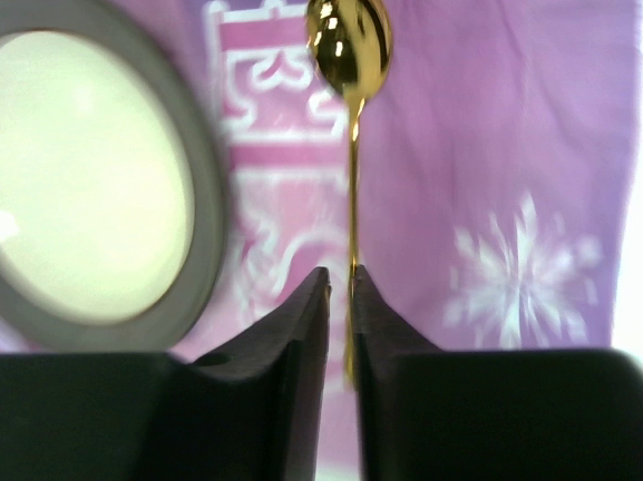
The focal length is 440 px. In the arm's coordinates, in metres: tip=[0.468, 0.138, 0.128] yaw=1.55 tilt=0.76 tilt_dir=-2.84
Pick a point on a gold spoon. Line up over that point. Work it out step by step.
Gold spoon: at (347, 16)
Spot straight below the gripper: (388, 232)
Gap right in the picture ≈ -0.010 m
Gap up in the picture ≈ 0.095 m
Picture right, in the arm's axes = (cos(yaw), sin(yaw)) = (cos(1.55), sin(1.55)) = (0.021, 1.000)
Picture up, in the arm's axes = (-sin(yaw), cos(yaw)) = (-1.000, 0.021)
Move = gap right × picture right + gap up × picture up = -0.010 × (0.021, 1.000) + 0.095 × (-1.000, 0.021) = (-0.095, -0.008) m
Target = tip + move = (0.468, 0.138) + (-0.095, -0.008) = (0.373, 0.130) m
Length of the move = √((-0.095)² + (-0.008)²) = 0.095 m
Lined up before moving (within 0.02 m)? 0.095 ≥ 0.02, so no
